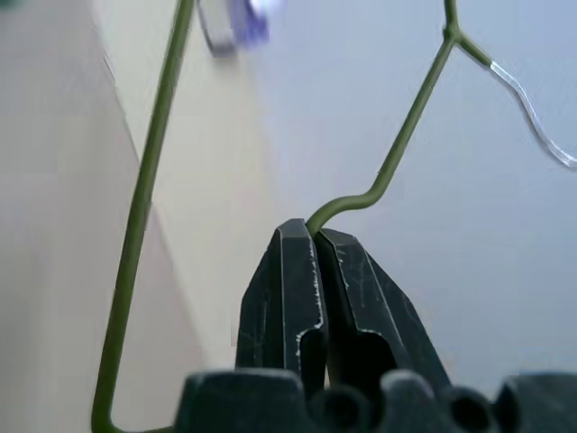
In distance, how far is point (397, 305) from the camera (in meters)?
0.07

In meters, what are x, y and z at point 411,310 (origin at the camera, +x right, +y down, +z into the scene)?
(0.023, 0.017, 0.065)

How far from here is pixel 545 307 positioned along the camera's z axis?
0.62 meters

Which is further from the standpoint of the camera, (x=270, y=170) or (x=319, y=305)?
(x=270, y=170)

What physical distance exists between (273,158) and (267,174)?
0.104 ft

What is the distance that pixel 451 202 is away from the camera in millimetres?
602

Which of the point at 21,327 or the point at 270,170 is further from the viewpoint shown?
the point at 270,170

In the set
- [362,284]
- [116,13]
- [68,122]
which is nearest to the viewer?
[362,284]

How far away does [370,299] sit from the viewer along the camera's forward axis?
6.5 cm

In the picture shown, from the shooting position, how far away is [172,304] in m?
0.30

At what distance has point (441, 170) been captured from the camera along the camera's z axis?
588 millimetres

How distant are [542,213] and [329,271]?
25.27 inches

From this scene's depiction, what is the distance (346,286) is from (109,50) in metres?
0.29

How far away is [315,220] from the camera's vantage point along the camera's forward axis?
3.79 inches

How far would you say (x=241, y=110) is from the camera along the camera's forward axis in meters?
0.57

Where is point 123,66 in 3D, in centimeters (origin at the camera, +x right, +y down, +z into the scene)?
(-13.3, -12.2, 28.5)

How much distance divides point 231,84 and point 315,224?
19.74 inches

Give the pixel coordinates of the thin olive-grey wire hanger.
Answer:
(146, 190)
